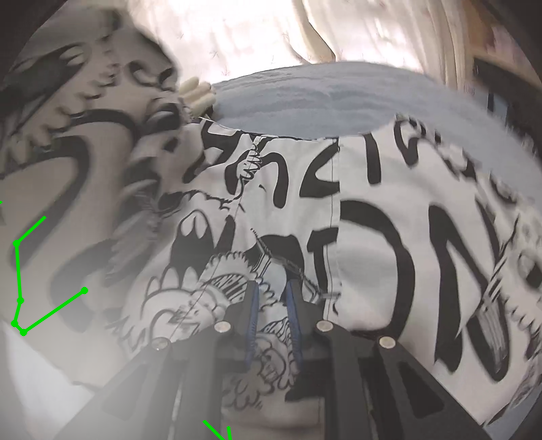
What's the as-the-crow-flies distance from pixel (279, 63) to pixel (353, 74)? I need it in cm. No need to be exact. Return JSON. {"value_cm": 55}
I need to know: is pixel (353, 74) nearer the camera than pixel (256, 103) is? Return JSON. {"value": false}
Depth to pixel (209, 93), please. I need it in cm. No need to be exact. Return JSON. {"value_cm": 39}
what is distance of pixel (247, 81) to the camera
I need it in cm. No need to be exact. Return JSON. {"value_cm": 72}
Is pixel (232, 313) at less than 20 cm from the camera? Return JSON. {"value": true}
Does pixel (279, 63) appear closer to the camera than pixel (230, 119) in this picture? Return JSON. {"value": false}
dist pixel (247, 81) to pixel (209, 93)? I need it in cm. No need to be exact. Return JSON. {"value_cm": 46}
